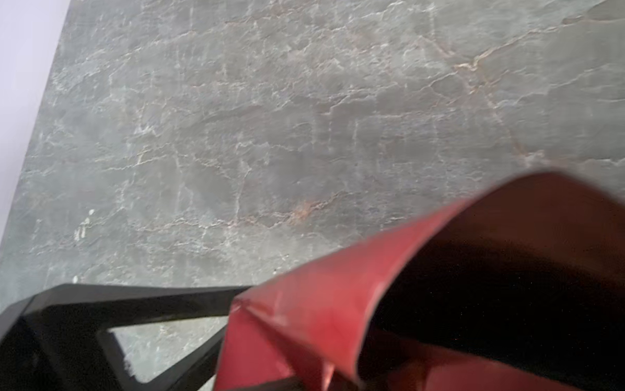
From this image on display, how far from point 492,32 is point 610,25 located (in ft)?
0.208

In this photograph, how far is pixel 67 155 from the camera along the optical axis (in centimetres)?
44.0

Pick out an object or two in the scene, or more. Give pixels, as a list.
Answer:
- paper (337, 305)

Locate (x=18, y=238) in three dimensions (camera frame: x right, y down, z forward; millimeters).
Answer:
(-341, 45, 466)

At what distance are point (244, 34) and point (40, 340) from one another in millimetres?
263

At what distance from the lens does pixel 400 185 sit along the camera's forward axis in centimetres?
23.0

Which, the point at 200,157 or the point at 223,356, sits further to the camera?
the point at 200,157

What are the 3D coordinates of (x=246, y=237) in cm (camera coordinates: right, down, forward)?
(-5.0, 3.0, 29.1)

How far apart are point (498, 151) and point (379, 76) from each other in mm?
98

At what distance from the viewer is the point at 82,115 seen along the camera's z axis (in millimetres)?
438

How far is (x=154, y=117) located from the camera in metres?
0.370

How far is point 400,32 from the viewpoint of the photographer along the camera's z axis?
0.243m

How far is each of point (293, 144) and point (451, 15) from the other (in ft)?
0.470

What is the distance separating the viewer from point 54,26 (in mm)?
500

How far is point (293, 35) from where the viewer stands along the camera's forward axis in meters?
0.294

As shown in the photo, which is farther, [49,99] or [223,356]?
[49,99]

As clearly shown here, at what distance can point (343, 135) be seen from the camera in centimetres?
25.7

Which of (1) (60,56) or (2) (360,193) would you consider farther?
(1) (60,56)
